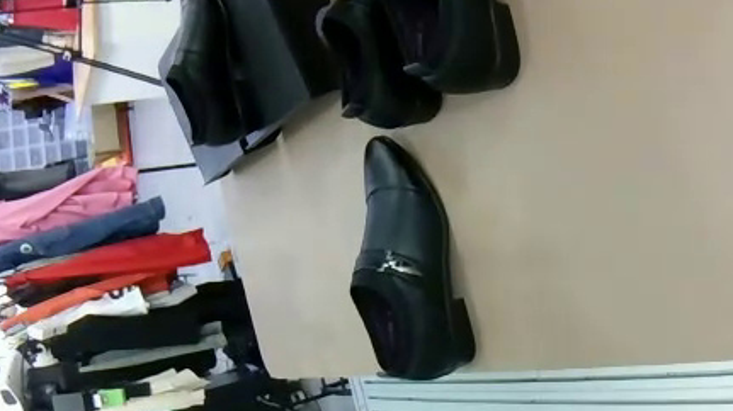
**Taking the black leather shoe near column 198, row 72 as the fixed target, in which direction, right or left, must the black dress shoe near column 402, row 284 travel within the frame?**
Left.

**I'm curious, is the black dress shoe near column 402, row 284 narrower than 70 mm? Write 1 for yes and 0 for no.**
0

**To bring the black leather shoe near column 198, row 72 over to the black dress shoe near column 402, row 284, does the robot need to move it down or up in the image?**
Down.

